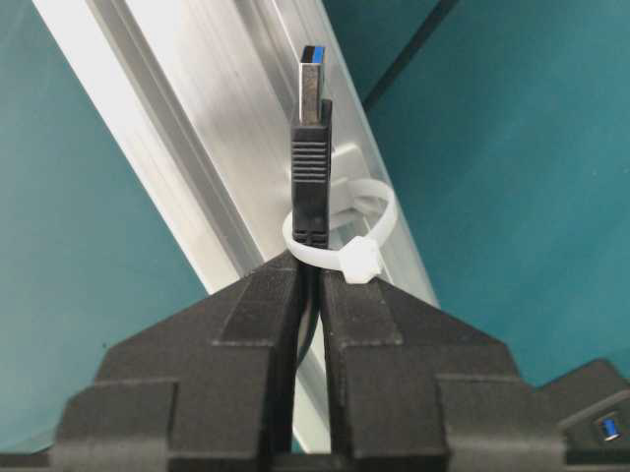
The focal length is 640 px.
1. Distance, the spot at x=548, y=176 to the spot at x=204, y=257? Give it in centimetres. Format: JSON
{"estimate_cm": 12.0}
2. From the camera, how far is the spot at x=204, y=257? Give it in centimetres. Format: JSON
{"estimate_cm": 18.4}
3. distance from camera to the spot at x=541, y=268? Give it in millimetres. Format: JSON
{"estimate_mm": 235}
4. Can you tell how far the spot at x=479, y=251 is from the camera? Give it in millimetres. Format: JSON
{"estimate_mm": 228}
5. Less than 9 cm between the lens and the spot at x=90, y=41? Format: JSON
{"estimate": false}
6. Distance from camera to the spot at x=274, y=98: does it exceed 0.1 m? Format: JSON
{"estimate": true}
